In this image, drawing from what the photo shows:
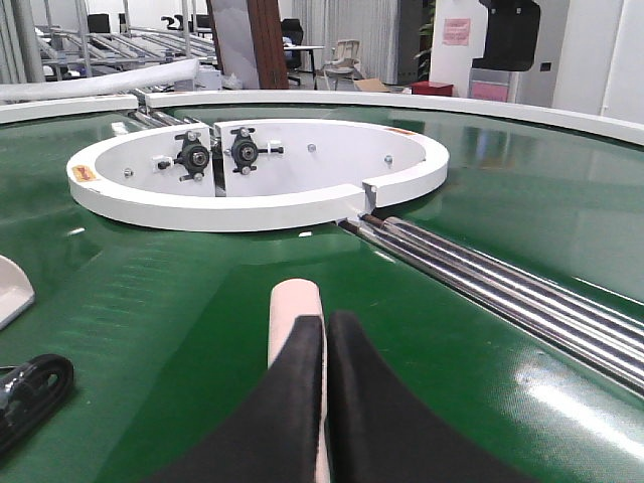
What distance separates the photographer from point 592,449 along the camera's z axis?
0.315 meters

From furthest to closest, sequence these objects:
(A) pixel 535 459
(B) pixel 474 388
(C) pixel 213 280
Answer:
1. (C) pixel 213 280
2. (B) pixel 474 388
3. (A) pixel 535 459

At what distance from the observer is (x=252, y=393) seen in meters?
0.081

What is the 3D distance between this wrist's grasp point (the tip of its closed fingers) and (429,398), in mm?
265

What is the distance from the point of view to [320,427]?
103mm

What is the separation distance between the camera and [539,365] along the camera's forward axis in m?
0.392

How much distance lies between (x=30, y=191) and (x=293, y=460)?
2.773 feet

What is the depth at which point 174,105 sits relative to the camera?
60.53 inches

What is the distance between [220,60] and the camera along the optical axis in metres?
2.360

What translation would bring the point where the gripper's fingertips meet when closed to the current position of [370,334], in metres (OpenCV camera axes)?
(0.041, 0.064, 0.309)

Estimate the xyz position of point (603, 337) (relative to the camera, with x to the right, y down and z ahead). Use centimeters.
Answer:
(23.7, 9.5, 42.7)

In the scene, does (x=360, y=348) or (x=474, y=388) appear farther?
(x=474, y=388)

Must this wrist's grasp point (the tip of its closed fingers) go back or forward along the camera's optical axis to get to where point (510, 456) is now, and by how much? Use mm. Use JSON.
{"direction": "forward", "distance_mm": 190}

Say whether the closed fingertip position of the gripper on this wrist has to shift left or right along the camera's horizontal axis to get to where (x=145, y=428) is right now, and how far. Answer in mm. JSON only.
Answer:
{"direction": "left", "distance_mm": 117}

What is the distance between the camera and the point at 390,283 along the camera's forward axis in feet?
1.686

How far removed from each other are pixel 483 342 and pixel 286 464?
0.391 metres

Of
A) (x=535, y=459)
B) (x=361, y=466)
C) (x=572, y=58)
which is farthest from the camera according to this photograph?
(x=572, y=58)

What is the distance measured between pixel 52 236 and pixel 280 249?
28.3 centimetres

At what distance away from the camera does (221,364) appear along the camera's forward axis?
0.391m

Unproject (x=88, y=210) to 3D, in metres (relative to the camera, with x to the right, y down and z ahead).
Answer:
(-0.325, -0.021, 0.694)

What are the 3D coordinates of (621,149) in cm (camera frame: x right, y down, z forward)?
(63.2, -16.2, 106.7)

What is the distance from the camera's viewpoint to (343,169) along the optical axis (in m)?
1.130

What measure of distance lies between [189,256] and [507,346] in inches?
13.63

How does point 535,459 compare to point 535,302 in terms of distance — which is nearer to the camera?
point 535,459

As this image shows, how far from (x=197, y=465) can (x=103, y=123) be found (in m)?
1.391

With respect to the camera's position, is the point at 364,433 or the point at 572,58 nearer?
the point at 364,433

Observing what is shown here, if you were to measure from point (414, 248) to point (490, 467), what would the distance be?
0.541 m
